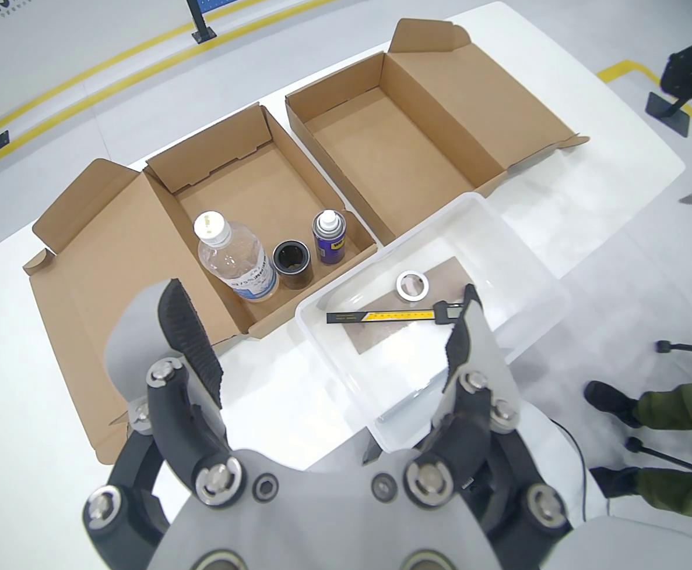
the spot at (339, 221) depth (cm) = 35.3
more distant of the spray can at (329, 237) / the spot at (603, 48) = spot at (603, 48)
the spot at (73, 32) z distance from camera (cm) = 135.7
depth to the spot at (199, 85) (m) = 1.635
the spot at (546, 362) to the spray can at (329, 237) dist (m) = 1.216
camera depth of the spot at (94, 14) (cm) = 135.4
